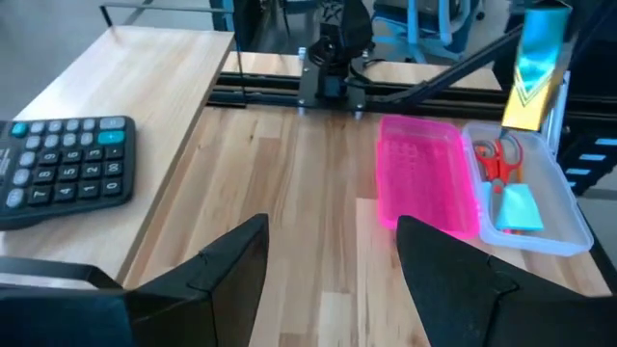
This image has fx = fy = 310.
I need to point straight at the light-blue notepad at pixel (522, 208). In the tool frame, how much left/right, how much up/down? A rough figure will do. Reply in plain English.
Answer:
To line the gripper up with the light-blue notepad at pixel (522, 208) in its own frame, it should move 280 millimeters right and 132 millimeters down.
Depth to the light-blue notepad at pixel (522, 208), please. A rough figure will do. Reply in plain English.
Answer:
As far as I can tell, the light-blue notepad at pixel (522, 208) is 427 millimeters from the camera.
